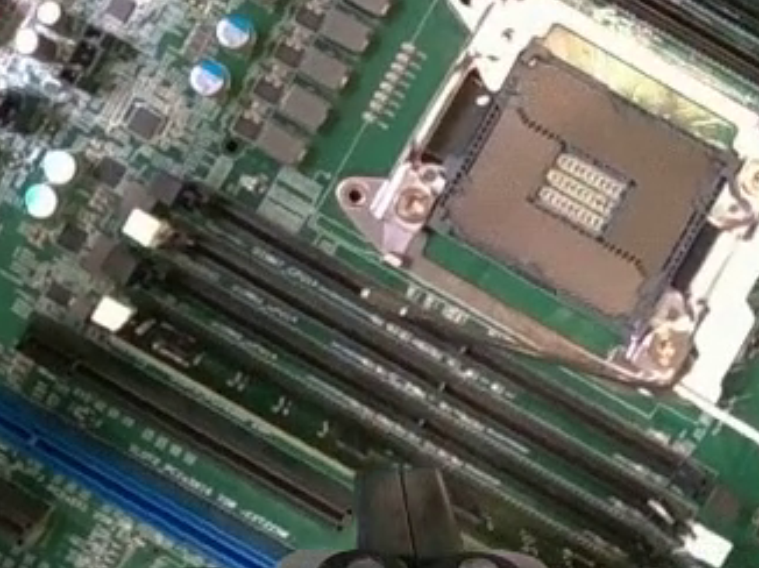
Centring the open CPU socket horizontally in the frame: does it need to travel right or left?
Answer: left
Is the open CPU socket narrow enough to be grasped by fingers that can open only to 200 millimetres?
Answer: yes
